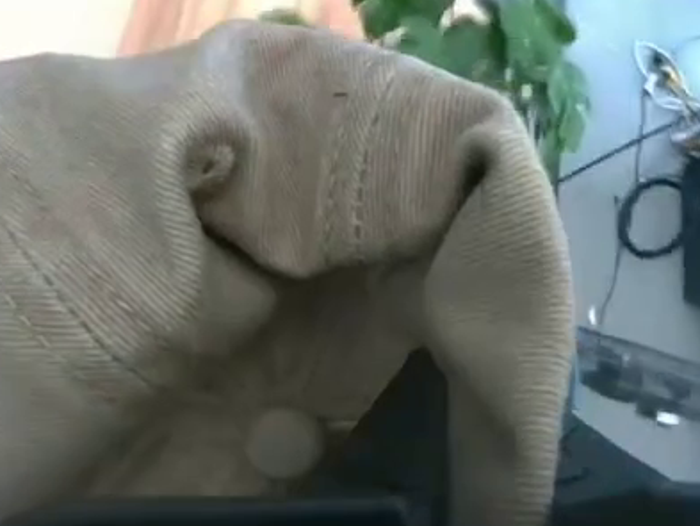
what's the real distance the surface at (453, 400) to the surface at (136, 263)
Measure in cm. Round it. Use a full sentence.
The distance of the surface at (453, 400) from the surface at (136, 263) is about 6 cm.

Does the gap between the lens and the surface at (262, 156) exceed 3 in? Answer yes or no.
yes

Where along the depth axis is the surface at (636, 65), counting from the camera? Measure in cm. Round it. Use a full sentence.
The depth of the surface at (636, 65) is 217 cm.

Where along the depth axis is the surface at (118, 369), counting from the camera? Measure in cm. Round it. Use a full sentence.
Looking through the camera, the surface at (118, 369) is about 10 cm away.

